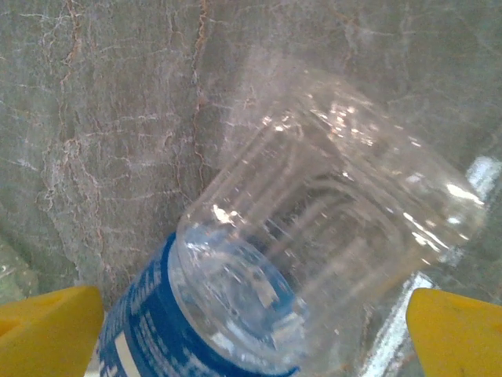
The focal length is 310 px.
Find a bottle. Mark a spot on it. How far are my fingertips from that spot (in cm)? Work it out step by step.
Where the fingertips would meet: pixel (255, 301), depth ≈ 9.3 cm
Bottle: pixel (335, 203), depth ≈ 12.8 cm
Ahead = object depth − fingertip depth = 12.8 − 9.3 = 3.5 cm
Right of the fingertips ≈ 3.3 cm
Down from the fingertips ≈ -2.8 cm
Straight-line distance = √(ahead² + right² + down²) = √(3.5² + 3.3² + (-2.8)²) = 5.6 cm
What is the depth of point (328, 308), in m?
0.138
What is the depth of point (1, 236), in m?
0.174
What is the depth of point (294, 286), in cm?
14.0
